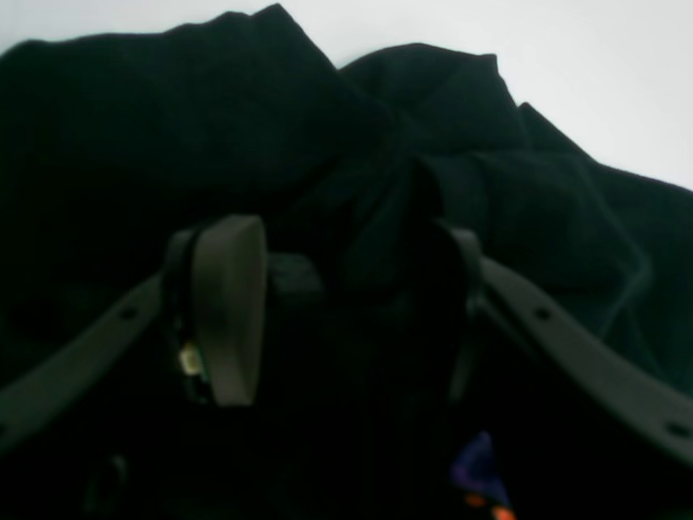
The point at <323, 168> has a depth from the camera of 16 centimeters.
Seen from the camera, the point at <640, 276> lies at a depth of 15 centimeters.
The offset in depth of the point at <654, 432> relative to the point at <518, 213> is -10 centimeters.
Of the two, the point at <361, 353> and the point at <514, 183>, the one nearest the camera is the point at <361, 353>.
